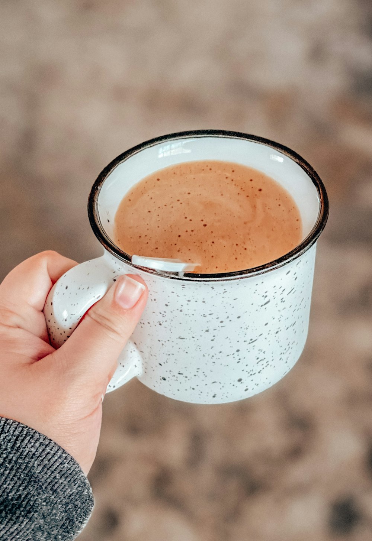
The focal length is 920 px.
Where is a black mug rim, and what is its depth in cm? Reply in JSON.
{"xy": [216, 276], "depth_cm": 32.9}
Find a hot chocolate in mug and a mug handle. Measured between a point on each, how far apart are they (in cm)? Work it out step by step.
Hot chocolate in mug: at (193, 305), depth ≈ 34.3 cm
Mug handle: at (78, 304), depth ≈ 35.7 cm
Gap across the image ≈ 4.4 cm
Depth gap = 35.7 − 34.3 = 1.4 cm
Total distance = √(gap across the image² + depth gap²) = √(4.4² + 1.4²) = 4.6 cm
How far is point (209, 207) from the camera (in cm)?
39.3
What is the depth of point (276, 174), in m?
0.39
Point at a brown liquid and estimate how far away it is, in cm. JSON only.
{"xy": [208, 217], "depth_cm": 38.8}
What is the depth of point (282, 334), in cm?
37.3
